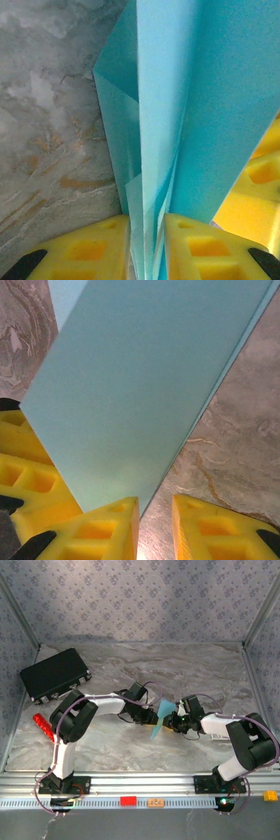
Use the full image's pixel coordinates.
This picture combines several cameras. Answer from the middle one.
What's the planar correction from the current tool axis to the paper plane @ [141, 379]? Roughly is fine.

5 mm left / 51 mm up

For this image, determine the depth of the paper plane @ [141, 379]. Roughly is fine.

78 mm

